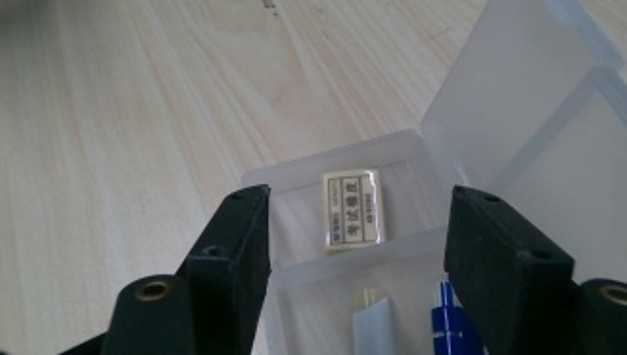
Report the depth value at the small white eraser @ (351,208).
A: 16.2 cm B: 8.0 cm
A: 16.2 cm

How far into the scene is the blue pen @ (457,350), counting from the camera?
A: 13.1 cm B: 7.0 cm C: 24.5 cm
A: 13.1 cm

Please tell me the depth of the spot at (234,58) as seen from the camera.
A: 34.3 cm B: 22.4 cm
B: 22.4 cm

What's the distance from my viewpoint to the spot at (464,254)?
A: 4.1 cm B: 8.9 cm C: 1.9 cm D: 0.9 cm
B: 8.9 cm

